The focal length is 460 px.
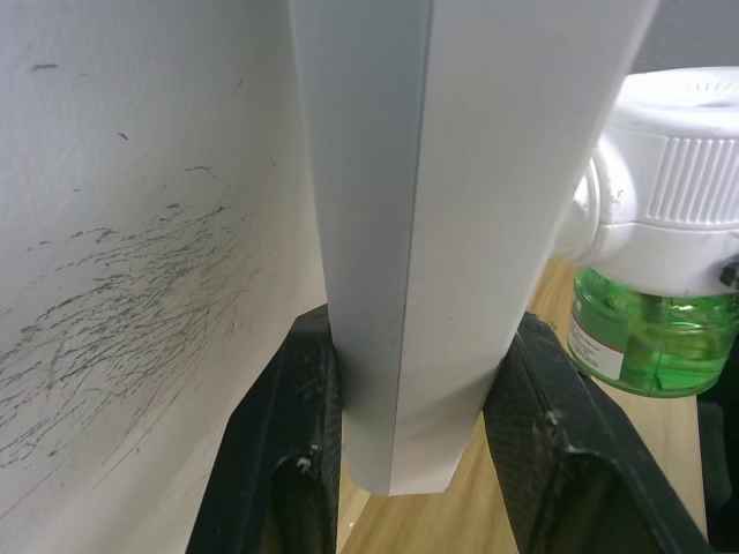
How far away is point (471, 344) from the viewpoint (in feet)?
0.223

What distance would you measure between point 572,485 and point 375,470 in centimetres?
5.1

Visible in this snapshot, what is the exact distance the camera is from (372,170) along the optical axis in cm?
5.3

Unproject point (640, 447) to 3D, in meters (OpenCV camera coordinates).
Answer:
(0.035, 0.022, 0.059)

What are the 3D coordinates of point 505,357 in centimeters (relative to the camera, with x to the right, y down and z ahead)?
(2.2, 1.3, 7.4)

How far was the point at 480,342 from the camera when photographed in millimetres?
68

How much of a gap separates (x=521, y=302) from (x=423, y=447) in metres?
0.043

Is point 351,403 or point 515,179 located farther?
point 351,403

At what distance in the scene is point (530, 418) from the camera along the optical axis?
0.064m

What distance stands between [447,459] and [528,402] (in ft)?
0.134

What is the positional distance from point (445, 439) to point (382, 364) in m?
0.030

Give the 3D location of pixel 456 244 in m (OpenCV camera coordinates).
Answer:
(0.011, -0.004, 0.057)

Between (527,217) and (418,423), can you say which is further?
(418,423)

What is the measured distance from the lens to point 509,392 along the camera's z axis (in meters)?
0.072

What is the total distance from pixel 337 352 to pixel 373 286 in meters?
0.017

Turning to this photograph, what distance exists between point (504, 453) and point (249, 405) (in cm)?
4.2

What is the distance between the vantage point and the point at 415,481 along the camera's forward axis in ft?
0.351

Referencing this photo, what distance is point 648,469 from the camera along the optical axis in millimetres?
57

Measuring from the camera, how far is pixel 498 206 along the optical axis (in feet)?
0.180

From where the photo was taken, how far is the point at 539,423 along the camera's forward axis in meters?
0.062
